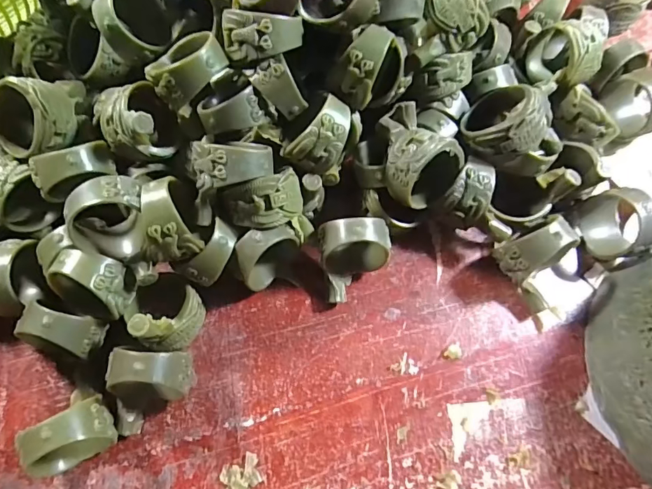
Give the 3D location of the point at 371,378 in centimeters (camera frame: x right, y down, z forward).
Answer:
(1.7, 5.1, 16.5)

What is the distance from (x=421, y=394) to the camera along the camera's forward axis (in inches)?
6.48

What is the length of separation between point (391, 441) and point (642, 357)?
0.288 ft

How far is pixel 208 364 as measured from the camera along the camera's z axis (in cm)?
16.1

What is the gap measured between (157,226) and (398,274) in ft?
0.32

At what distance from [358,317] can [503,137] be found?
0.281 ft

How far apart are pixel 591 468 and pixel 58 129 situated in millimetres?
224

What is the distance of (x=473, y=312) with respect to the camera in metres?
0.18

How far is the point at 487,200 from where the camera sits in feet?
0.56

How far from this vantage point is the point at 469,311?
0.586ft

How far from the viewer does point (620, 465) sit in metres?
0.16

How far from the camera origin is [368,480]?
15.2 centimetres

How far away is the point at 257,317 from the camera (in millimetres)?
170

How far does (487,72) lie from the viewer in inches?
7.36

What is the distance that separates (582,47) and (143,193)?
18.5 cm

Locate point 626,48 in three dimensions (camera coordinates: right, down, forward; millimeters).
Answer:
(129, -85, 199)

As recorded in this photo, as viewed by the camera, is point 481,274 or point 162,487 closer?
point 162,487

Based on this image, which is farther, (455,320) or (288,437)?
(455,320)

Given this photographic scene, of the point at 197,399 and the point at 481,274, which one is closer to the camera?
the point at 197,399

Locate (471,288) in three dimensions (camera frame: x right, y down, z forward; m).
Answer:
(0.059, 0.018, 0.182)

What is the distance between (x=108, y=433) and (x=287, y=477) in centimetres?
6.2
